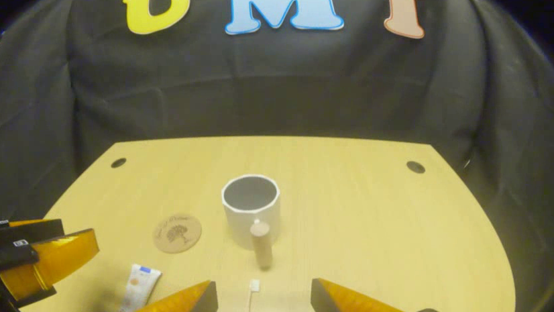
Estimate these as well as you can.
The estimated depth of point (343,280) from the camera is 0.25 meters.
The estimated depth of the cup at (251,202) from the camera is 0.33 meters.
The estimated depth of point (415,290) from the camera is 0.21 meters.
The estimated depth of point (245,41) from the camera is 0.58 meters.
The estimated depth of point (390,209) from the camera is 0.38 meters.
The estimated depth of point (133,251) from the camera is 0.28 meters.
